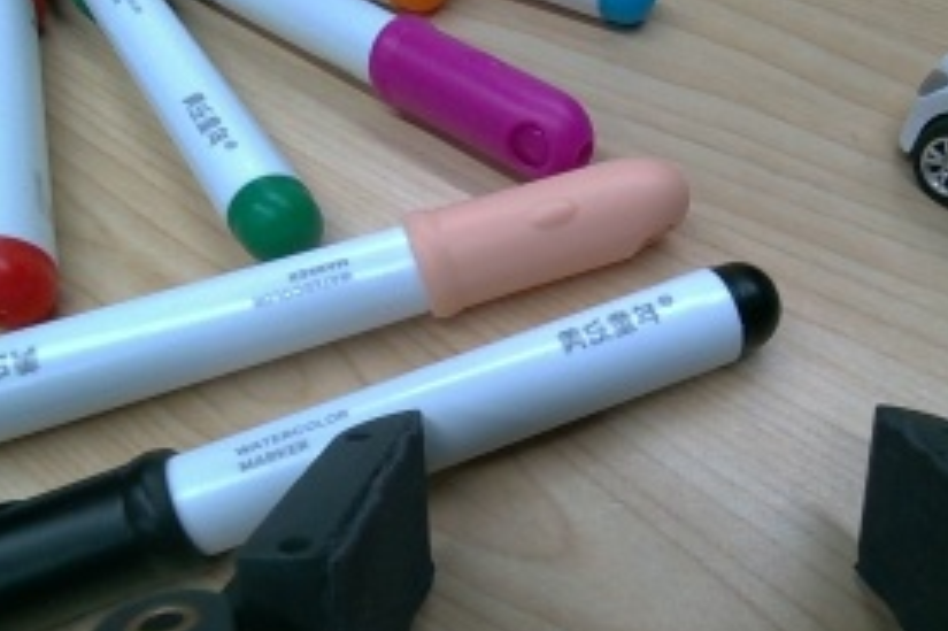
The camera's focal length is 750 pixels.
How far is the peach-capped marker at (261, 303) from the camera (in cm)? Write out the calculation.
True span ≈ 1.4 cm
Edge pixels: (251, 266), (276, 355)
Span in pixels = √((276 - 251)² + (355 - 266)²) = 92 px
Distance from the camera = focal length · true span / span in pixels = 750 · 1.4 / 92 = 11.4 cm
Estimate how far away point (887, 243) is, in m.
0.136
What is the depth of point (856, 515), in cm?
10.9
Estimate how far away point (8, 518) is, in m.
0.096
